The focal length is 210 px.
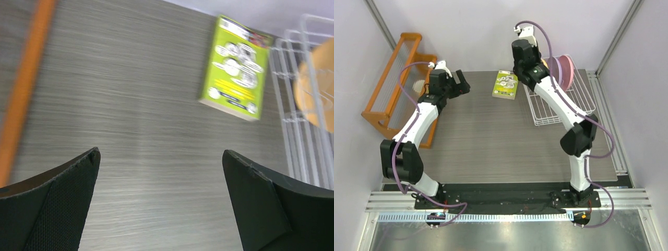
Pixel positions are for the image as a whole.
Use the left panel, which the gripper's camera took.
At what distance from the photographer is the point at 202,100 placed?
0.39 meters

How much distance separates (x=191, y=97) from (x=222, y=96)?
0.06m

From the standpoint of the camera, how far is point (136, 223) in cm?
33.2

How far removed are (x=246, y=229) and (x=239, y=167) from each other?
3.3 centimetres

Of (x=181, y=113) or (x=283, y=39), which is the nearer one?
(x=181, y=113)

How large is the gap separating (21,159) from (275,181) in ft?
1.07

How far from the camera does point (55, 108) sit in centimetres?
31.5

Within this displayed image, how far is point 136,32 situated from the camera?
38.1 centimetres

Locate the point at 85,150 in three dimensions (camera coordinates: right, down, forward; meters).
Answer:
(-0.129, 0.037, 0.322)

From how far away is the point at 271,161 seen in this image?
0.45 meters

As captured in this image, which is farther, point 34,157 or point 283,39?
point 283,39

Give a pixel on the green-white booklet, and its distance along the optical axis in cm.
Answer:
(234, 68), 41.8 cm

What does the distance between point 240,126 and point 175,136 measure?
0.15 m

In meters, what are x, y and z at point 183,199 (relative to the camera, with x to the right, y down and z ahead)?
(0.029, 0.130, 0.366)

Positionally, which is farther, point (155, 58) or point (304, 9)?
point (304, 9)

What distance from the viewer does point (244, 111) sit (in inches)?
16.15

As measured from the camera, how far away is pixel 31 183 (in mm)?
82

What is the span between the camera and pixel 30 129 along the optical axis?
0.30 metres
